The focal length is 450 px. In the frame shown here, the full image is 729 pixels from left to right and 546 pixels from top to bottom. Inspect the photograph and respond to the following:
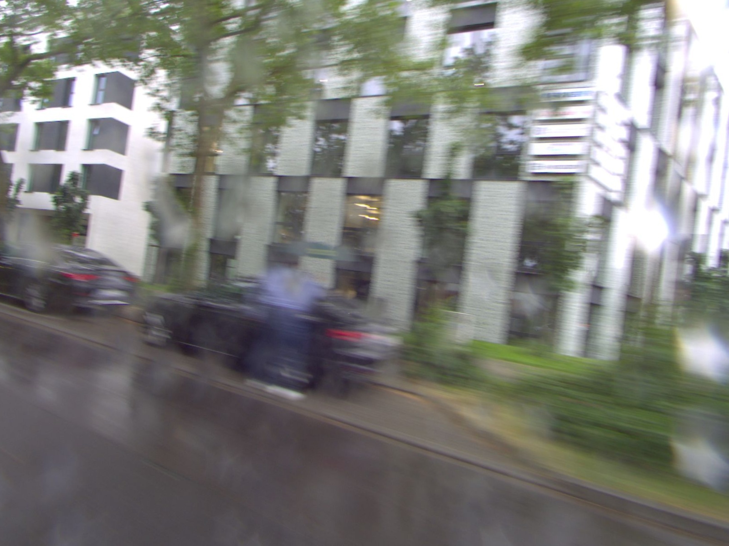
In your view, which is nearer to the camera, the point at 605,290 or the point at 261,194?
the point at 605,290

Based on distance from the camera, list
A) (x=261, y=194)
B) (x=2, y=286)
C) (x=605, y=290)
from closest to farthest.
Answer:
(x=2, y=286) < (x=605, y=290) < (x=261, y=194)

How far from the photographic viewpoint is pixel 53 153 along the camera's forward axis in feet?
105

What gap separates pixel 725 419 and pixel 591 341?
16644mm

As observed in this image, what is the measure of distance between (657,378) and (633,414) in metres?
0.50

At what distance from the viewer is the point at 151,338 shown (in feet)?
24.3

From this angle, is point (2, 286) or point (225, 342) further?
point (2, 286)

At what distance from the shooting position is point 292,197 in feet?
82.7

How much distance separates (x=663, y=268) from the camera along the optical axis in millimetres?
6043

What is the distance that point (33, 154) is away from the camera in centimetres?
3307

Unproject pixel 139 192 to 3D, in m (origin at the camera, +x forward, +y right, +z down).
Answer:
(31.89, -16.27, -5.58)

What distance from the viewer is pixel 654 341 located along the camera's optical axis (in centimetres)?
515

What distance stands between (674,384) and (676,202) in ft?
7.36

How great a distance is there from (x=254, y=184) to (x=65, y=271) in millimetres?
15703

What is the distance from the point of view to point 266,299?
5.66 metres

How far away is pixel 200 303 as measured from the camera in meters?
6.90

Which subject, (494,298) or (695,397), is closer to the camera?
(695,397)

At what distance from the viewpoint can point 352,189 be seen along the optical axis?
70.6 ft

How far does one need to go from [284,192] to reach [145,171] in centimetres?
1494

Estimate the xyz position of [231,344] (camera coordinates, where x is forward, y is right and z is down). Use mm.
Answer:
(6429, -1941, 999)

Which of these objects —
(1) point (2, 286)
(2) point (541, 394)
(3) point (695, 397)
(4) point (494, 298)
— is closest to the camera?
(3) point (695, 397)

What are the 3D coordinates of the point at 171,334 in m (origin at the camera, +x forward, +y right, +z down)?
(7.14, -3.14, 0.95)

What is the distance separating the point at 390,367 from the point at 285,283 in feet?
6.25
